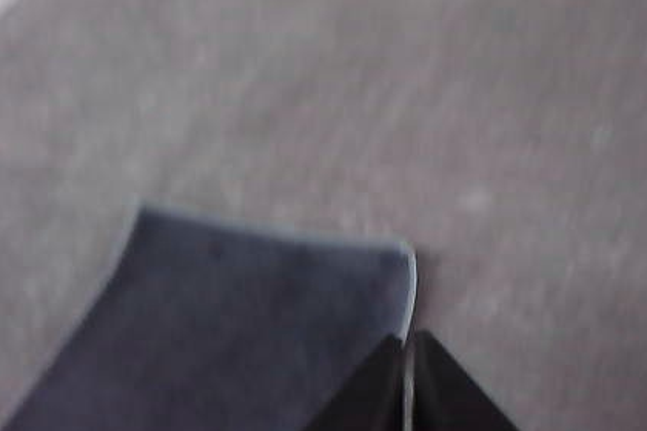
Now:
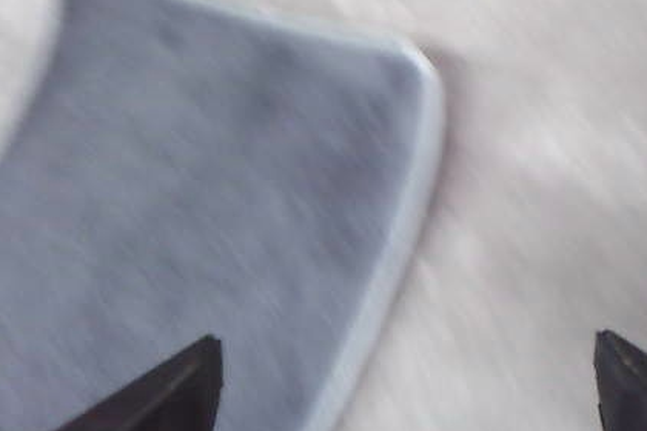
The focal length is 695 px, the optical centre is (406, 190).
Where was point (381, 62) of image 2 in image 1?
[377, 255]
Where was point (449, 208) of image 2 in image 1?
hidden
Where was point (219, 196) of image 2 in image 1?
[255, 352]
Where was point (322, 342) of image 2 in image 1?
out of view
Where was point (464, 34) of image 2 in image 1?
[428, 239]
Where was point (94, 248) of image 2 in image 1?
[152, 399]
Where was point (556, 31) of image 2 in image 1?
[486, 234]
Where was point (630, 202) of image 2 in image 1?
[539, 328]
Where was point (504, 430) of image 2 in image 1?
out of view
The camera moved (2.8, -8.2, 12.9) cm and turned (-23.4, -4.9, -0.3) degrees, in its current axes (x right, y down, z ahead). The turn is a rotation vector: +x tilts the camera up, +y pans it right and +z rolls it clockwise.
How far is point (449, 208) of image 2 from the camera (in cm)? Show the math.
Match in image 1: hidden, so can't triangulate
Depth ≈ 26.1 cm
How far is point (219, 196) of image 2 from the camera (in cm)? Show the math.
Match in image 1: (255, 352)
Lens distortion: small
Corrected for the turn = (255, 352) rotated by (23.4, 4.9, 0.3) degrees = (318, 63)
Parallax in y = 63 − 196 = -133 px
Pixels from centre = 63 − 190 = -127 px
Depth = (focal length × move down − pixels from centre × move ahead) / parallax = (695 × (-8.2) − (-127) × 12.9) / (-133) = (-5699 − (-1638.3)) / (-133) = -4060.7 / (-133) = 30.5 cm
